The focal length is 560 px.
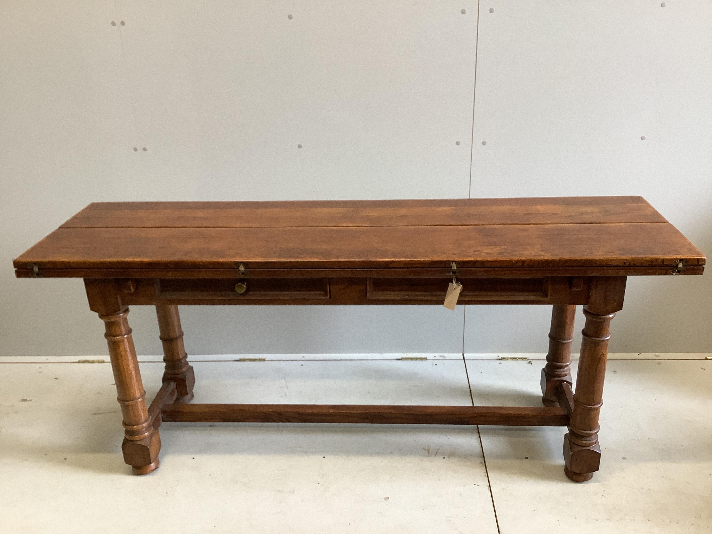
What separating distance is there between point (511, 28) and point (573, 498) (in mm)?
1804

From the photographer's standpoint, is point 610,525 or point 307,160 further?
point 307,160

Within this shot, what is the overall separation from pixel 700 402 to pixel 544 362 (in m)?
0.66

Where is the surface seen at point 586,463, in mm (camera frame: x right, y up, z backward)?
(812, -693, -1985)

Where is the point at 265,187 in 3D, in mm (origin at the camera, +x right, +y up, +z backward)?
(-410, 360, -2553)

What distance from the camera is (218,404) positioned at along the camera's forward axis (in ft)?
7.41

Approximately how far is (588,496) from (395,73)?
5.83ft

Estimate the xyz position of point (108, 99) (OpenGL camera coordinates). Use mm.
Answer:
(-1076, 728, -2447)

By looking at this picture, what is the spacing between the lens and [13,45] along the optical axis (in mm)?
2385

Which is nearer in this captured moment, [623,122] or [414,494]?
[414,494]

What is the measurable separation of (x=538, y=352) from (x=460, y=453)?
870mm

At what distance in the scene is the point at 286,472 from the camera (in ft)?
6.92

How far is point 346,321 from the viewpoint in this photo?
2.80m

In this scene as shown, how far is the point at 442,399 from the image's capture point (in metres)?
2.52

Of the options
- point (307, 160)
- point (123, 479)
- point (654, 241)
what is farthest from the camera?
point (307, 160)

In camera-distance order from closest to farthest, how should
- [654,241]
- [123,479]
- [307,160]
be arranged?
1. [654,241]
2. [123,479]
3. [307,160]

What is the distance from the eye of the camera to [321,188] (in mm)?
2545

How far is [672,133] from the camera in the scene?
2.41m

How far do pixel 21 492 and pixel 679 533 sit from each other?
2268 millimetres

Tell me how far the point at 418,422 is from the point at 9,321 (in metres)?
2.14

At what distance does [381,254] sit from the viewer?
170 centimetres

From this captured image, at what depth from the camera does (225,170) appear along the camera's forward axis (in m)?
2.54

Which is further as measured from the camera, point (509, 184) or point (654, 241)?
point (509, 184)
